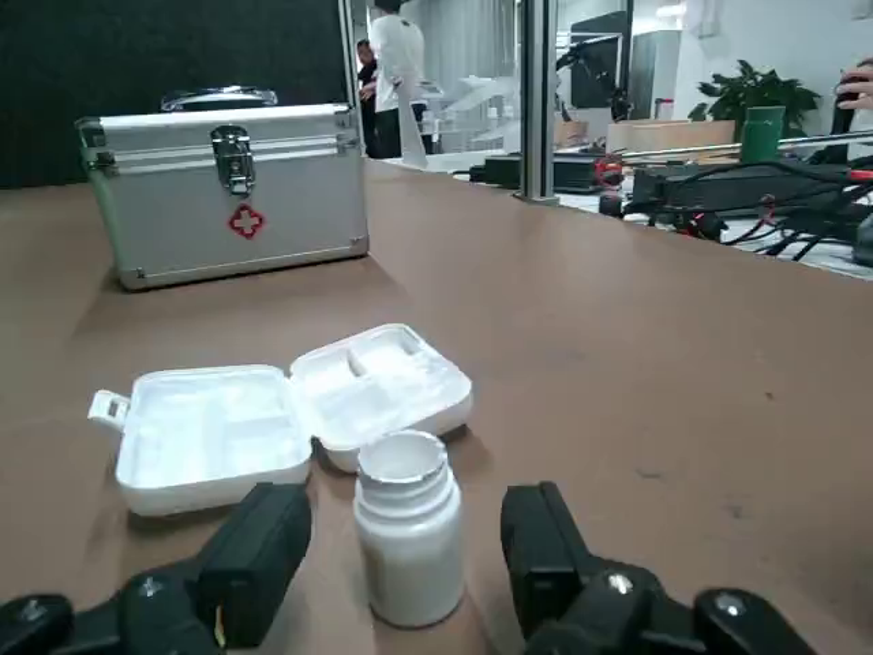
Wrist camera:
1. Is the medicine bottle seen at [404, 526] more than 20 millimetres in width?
yes
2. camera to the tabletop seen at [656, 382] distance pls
297 millimetres
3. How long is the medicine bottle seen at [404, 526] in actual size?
60 millimetres
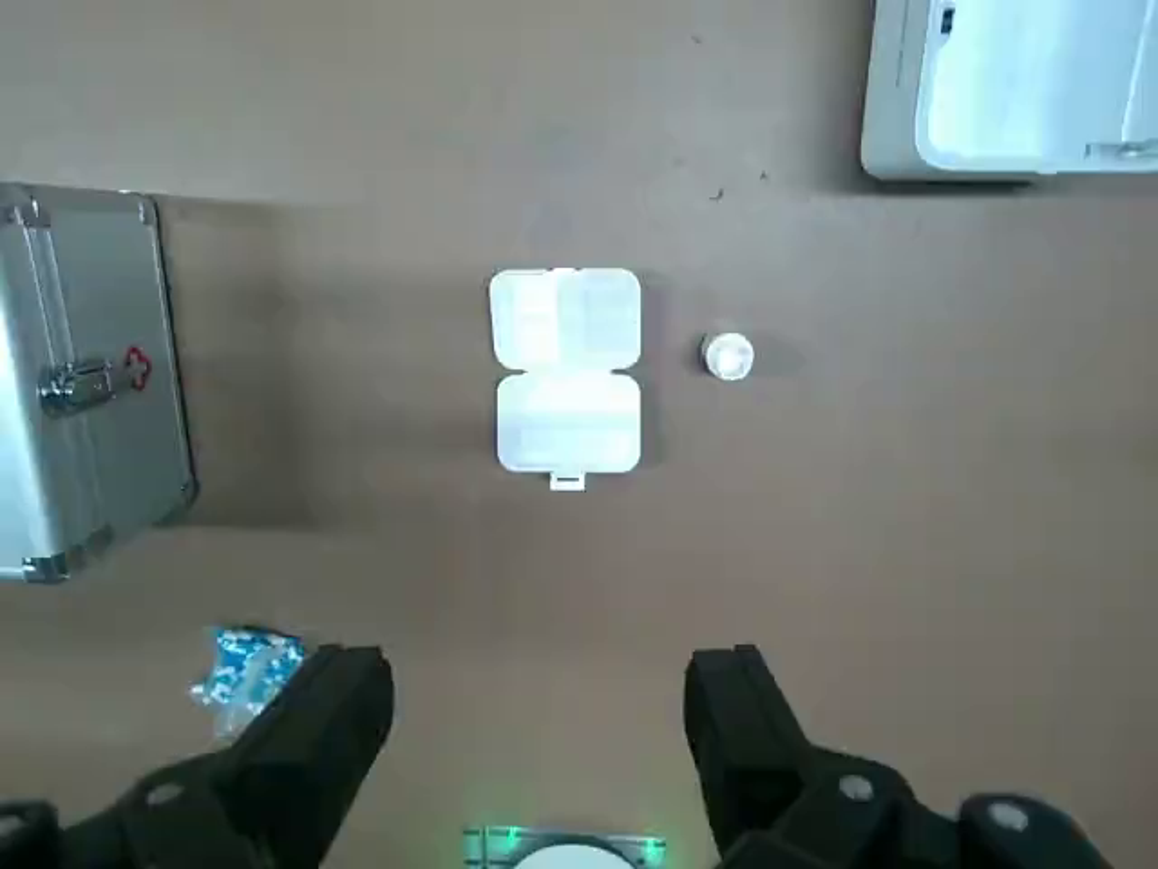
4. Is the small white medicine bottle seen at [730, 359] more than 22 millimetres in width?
yes
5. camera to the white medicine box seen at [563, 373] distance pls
533 millimetres
